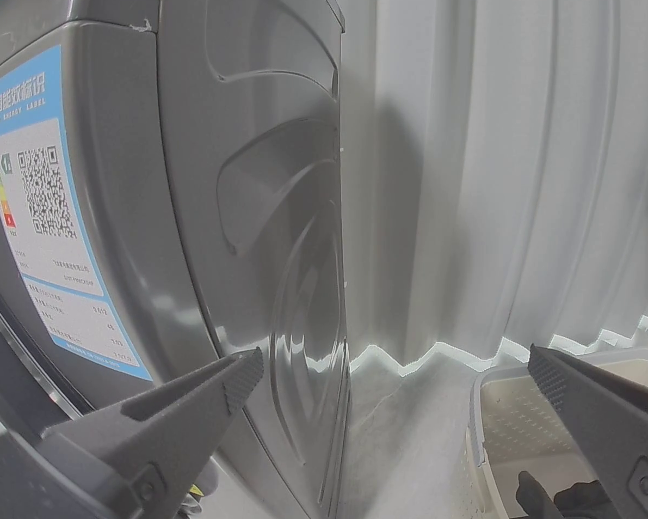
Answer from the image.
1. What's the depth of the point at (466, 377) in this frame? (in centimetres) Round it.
Roughly 74 cm from the viewpoint.
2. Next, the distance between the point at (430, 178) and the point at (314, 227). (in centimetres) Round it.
35 cm or so.
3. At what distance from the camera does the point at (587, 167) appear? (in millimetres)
I'd estimate 446 mm.
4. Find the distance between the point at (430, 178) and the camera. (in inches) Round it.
Somewhere near 21 in.
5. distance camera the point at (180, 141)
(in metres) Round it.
Estimated at 0.09 m.
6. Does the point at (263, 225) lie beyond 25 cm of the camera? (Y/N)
N
